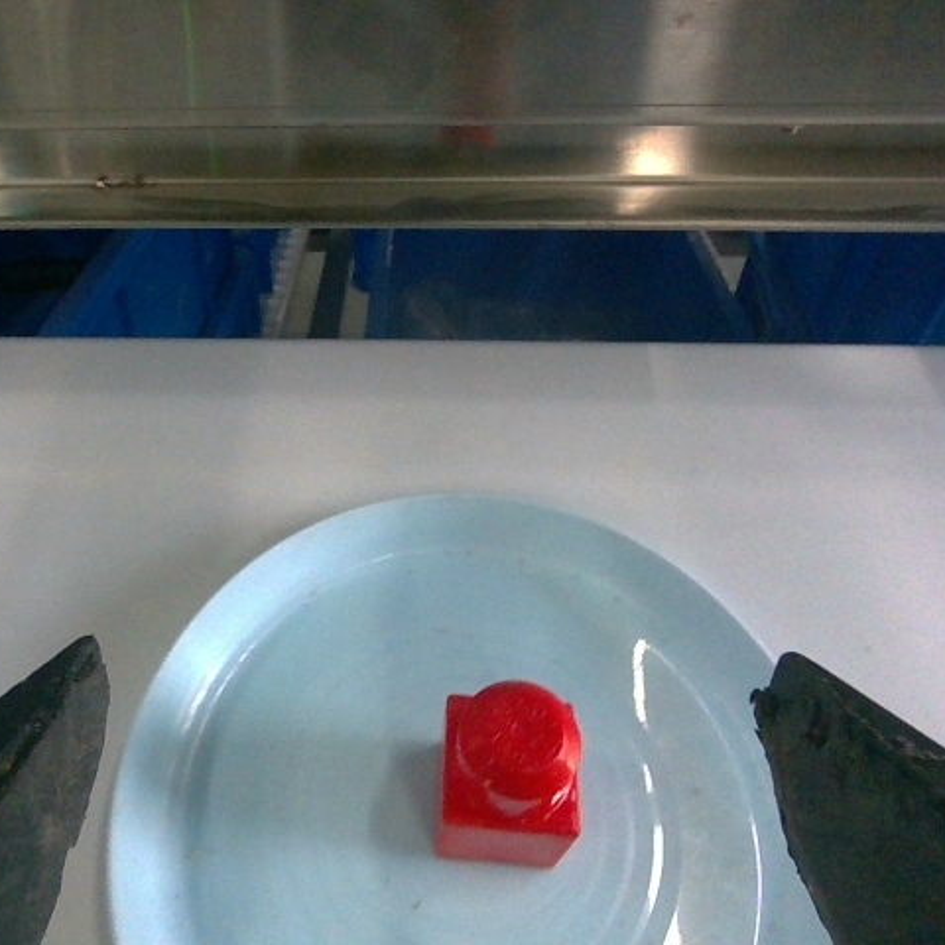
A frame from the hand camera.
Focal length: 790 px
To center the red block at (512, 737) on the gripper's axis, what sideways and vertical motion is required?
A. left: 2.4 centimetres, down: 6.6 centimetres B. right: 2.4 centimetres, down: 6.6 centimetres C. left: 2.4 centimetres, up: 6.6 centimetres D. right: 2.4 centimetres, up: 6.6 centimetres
B
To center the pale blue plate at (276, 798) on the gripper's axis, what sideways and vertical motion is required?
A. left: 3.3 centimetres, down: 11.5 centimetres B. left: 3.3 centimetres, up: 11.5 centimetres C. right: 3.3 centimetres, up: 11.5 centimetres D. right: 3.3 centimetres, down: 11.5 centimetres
A
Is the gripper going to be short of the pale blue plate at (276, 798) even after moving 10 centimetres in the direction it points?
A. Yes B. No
B
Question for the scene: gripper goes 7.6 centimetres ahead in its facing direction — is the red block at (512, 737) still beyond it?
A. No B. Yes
A
